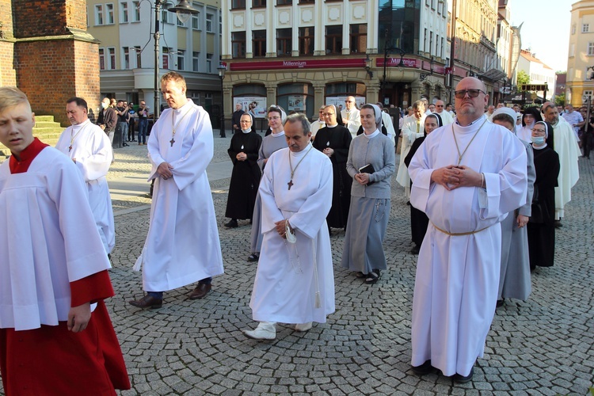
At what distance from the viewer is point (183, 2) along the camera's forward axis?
39.9 ft

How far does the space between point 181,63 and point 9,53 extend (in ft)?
90.5

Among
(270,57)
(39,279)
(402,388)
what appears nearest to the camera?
(39,279)

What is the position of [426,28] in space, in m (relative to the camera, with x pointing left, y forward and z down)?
(-9.96, 40.91, -13.01)

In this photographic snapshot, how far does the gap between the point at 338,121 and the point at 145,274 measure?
6.06 m

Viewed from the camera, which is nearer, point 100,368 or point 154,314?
point 100,368

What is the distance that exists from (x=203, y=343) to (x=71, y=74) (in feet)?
42.9

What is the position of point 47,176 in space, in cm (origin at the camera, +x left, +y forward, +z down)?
(122, 260, -11)

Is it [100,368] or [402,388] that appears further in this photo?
[402,388]

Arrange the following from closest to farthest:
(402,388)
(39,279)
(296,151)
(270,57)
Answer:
(39,279) < (402,388) < (296,151) < (270,57)

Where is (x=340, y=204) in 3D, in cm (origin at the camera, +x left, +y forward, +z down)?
(-70, 868, 11)

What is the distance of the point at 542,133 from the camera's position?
260 inches

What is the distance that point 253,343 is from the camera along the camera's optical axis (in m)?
4.56

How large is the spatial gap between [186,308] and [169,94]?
85.8 inches

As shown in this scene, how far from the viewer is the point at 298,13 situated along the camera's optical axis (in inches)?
1587

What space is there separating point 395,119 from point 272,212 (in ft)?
63.2

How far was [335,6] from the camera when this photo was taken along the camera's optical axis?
129 feet

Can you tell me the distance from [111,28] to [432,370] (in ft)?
142

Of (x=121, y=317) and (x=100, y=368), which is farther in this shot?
(x=121, y=317)

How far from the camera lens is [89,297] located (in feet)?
8.59

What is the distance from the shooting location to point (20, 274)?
102 inches

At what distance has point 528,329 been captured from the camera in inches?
195

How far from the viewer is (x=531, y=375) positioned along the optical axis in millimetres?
4023
